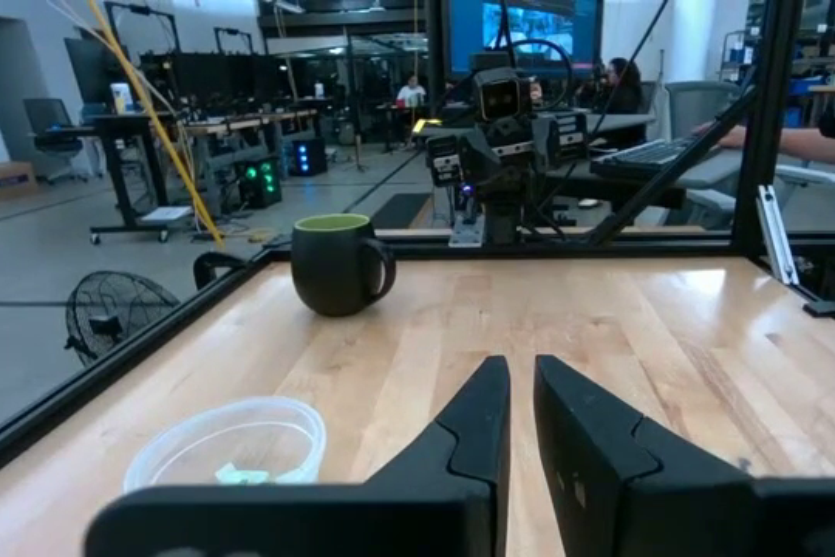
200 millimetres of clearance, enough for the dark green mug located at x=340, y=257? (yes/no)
Yes.
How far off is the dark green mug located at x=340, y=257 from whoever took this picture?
Somewhere near 546 millimetres.
